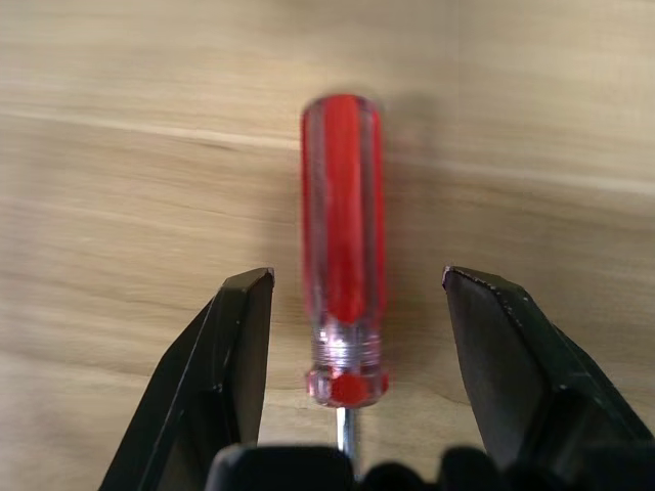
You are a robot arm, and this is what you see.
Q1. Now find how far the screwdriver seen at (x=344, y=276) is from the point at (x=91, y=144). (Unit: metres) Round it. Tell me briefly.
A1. ~0.11 m

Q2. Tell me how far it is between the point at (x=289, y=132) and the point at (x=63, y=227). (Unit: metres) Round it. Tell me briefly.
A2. That's roughly 0.09 m.

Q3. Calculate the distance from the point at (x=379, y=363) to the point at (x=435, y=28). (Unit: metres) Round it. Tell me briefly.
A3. About 0.12 m apart.

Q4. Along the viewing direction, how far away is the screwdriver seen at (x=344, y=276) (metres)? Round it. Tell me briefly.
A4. 0.11 m.

